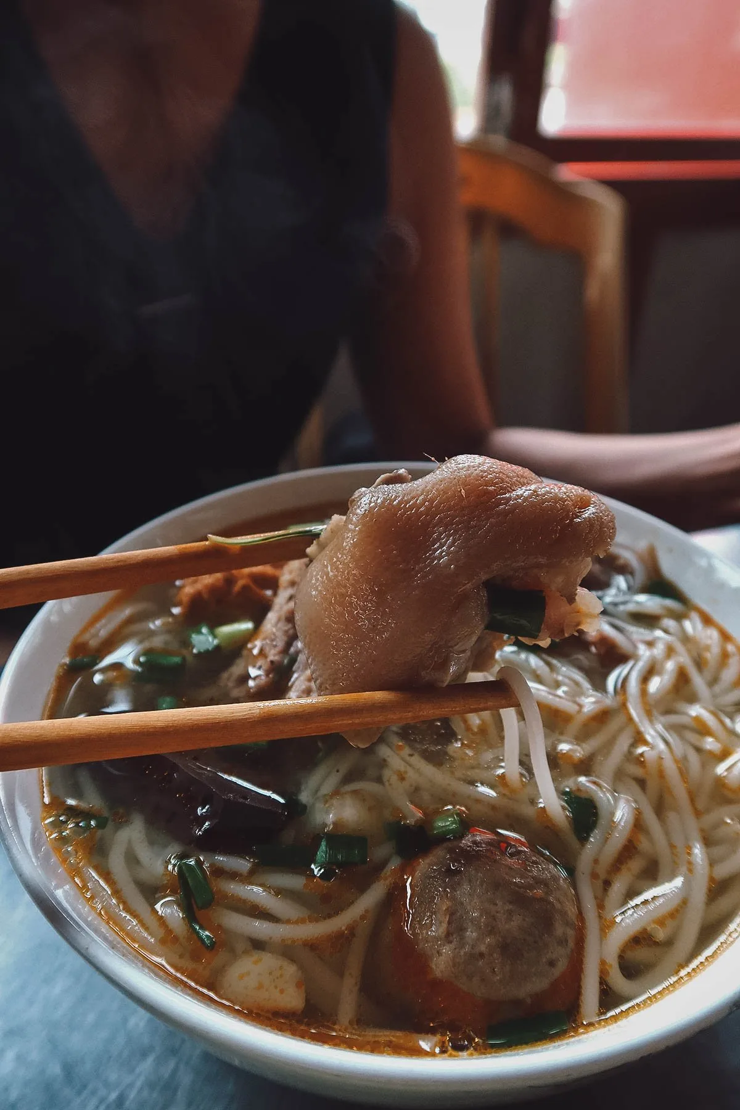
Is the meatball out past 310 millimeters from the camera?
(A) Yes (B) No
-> (B)
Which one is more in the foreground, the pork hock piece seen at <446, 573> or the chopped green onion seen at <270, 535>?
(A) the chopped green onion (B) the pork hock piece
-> (B)
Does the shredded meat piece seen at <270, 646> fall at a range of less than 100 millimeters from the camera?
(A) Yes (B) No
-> (B)
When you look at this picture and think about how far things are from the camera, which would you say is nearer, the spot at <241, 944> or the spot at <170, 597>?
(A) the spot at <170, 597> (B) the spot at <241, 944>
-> (B)
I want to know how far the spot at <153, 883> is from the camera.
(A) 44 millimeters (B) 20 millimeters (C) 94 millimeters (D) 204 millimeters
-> (D)
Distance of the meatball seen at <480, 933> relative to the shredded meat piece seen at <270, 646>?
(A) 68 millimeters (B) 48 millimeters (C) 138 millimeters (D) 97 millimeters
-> (D)
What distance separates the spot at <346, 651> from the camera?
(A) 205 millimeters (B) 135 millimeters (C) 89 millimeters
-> (A)
